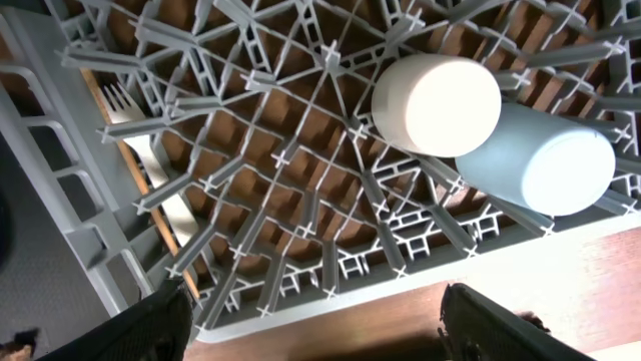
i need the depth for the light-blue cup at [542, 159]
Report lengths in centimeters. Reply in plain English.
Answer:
The z-distance from the camera to the light-blue cup at [542, 159] is 19.5 cm.
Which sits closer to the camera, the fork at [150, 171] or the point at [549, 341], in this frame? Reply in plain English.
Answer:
Between the fork at [150, 171] and the point at [549, 341], the one more in the foreground is the point at [549, 341].
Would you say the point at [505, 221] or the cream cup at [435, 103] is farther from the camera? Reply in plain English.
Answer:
Between the point at [505, 221] and the cream cup at [435, 103], the more distant from the lens is the point at [505, 221].
